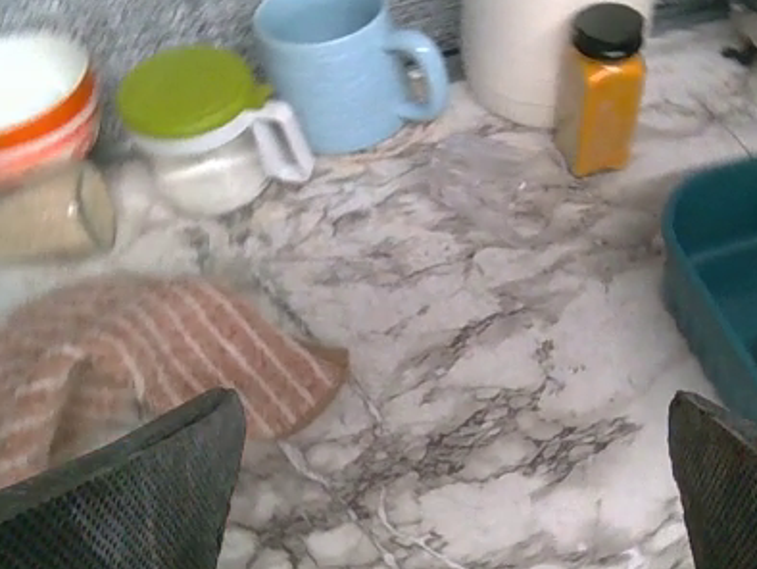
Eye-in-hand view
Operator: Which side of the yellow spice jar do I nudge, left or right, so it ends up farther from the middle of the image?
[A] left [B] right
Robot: A
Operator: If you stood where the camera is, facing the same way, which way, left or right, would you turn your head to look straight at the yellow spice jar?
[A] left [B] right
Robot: B
